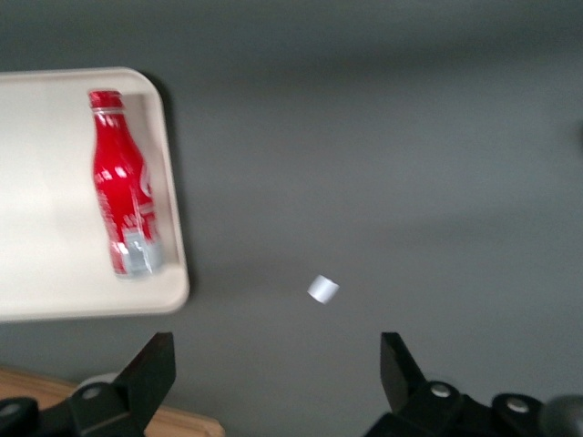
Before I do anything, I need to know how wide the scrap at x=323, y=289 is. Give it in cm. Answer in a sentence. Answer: The span of the scrap at x=323, y=289 from edge to edge is 2.9 centimetres.
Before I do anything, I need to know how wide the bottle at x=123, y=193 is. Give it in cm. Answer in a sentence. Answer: The span of the bottle at x=123, y=193 from edge to edge is 4.9 centimetres.
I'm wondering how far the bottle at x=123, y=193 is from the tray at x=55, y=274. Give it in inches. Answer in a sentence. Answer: In the real scene, the tray at x=55, y=274 and the bottle at x=123, y=193 are separated by 6.8 inches, point to point.
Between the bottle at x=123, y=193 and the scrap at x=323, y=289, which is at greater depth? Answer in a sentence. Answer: Of the bottle at x=123, y=193 and the scrap at x=323, y=289, the camera is farther from the scrap.
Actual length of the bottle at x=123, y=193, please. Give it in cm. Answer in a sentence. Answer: A ruler laid along the bottle at x=123, y=193 would read about 18.2 centimetres.
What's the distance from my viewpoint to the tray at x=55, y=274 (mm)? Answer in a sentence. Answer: The estimated depth of the tray at x=55, y=274 from the camera is 410 millimetres.
